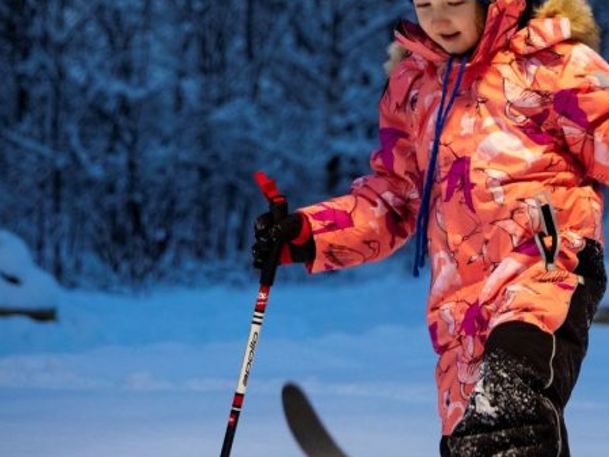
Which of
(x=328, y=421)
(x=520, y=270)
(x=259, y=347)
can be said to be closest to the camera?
(x=520, y=270)

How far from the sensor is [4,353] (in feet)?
31.5

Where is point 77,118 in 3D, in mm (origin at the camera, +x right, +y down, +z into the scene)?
(-2859, -1390, 17367)

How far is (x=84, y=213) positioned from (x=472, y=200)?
14729mm

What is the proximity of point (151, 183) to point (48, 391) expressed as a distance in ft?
32.3

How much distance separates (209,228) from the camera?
1891 centimetres

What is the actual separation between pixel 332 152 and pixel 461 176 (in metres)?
15.1

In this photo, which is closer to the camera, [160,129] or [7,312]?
[7,312]

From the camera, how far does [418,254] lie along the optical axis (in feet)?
11.5

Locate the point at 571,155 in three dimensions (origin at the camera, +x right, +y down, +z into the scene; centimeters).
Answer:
(66, -18, 328)

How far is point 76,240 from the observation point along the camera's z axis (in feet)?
59.3

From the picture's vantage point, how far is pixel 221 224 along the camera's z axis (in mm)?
19840

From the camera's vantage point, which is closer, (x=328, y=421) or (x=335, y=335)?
(x=328, y=421)

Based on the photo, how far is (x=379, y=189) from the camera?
3.66 m

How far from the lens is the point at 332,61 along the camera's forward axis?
61.5 feet

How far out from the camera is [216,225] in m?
19.6

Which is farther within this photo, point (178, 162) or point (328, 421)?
point (178, 162)

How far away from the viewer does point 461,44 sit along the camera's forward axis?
333 centimetres

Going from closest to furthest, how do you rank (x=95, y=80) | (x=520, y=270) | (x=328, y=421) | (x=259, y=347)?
(x=520, y=270), (x=328, y=421), (x=259, y=347), (x=95, y=80)

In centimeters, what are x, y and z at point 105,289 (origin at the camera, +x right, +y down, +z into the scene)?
(-223, 69, 1528)

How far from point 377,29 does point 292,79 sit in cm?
177

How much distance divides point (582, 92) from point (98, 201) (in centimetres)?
1461

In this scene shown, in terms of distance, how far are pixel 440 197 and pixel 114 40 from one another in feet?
47.4
